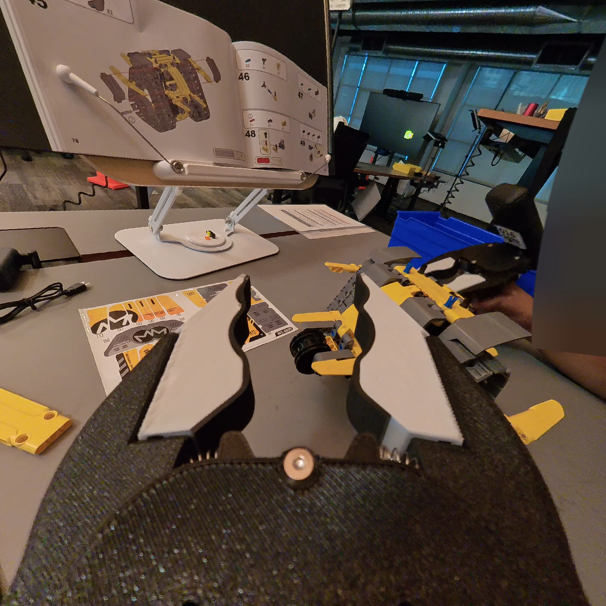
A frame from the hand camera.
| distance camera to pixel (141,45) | 22.3 centimeters |
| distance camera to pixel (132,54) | 22.1 centimeters |
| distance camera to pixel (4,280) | 25.0 centimeters |
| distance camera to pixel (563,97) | 432.9 centimeters |
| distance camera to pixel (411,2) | 387.0 centimeters |
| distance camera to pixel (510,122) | 128.6 centimeters |
